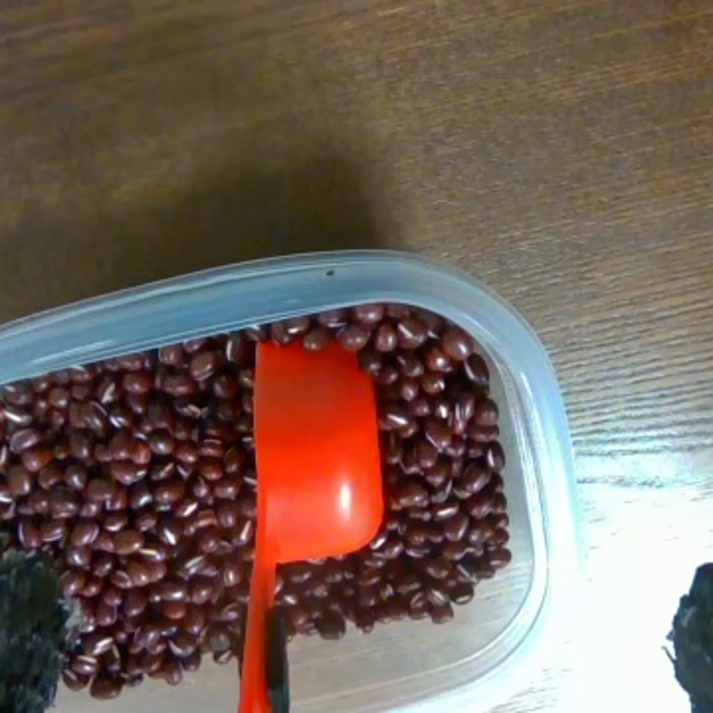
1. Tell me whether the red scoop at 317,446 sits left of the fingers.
yes
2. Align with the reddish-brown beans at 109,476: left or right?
left
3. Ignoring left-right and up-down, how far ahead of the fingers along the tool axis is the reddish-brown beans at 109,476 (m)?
approx. 0.06 metres
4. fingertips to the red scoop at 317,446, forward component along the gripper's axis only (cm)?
approx. 5 centimetres
